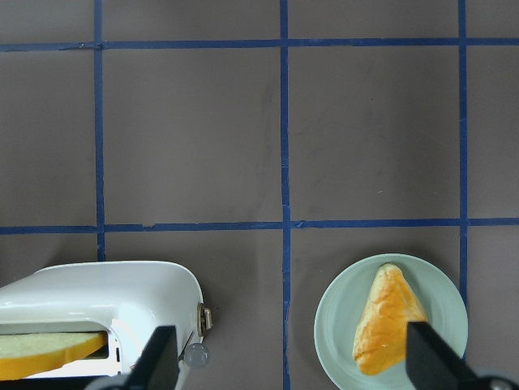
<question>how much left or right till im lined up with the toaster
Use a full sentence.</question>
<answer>The sideways correction needed to align the end effector with the toaster is 16.1cm to the left.</answer>
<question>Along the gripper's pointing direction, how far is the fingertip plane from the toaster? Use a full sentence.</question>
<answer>The toaster lies ahead of the gripper tips, along the gripper axis, by 19.7cm.</answer>
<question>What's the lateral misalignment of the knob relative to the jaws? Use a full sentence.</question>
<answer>To be in line with the knob, the fingertips should slide 7.6cm to the left.</answer>
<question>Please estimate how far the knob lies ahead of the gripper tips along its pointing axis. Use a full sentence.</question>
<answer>Ignoring sideways offset, the knob is ahead of the fingertips along the gripper's pointing direction by 18.8cm.</answer>
